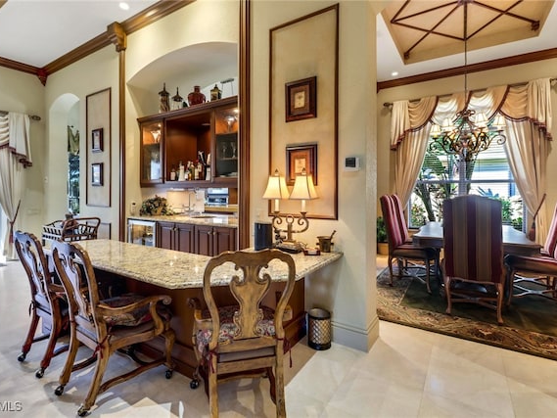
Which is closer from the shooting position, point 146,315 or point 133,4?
point 146,315

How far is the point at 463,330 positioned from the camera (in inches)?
115

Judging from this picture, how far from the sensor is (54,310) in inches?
81.5

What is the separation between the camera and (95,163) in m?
4.92

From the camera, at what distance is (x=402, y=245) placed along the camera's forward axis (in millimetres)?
4464

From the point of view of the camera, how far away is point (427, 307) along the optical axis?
3.49m

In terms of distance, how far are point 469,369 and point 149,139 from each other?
187 inches

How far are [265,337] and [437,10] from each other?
4.50 metres

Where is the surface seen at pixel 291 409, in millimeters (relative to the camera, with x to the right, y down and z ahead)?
(74, 1214, 1829)

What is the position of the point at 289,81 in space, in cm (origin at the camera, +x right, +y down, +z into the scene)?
(10, -121, 288)

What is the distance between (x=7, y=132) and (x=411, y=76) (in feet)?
25.2

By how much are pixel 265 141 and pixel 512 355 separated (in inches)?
110

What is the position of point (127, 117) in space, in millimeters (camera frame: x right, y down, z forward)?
(-2306, -1390, 4519)

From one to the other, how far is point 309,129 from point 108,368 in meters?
2.55

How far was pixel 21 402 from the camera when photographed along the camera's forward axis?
1.80 meters

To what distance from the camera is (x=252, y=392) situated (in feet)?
6.48

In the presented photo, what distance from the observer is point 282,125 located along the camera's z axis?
293 centimetres

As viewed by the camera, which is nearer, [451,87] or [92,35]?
[92,35]

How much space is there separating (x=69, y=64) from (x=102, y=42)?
1180 mm

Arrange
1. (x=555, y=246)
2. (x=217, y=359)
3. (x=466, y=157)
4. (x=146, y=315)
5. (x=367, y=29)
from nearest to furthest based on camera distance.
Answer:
(x=217, y=359), (x=146, y=315), (x=367, y=29), (x=555, y=246), (x=466, y=157)

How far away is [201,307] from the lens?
1.81 m

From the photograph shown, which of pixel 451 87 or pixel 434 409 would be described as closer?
pixel 434 409

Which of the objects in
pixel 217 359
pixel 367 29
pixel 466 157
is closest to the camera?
pixel 217 359
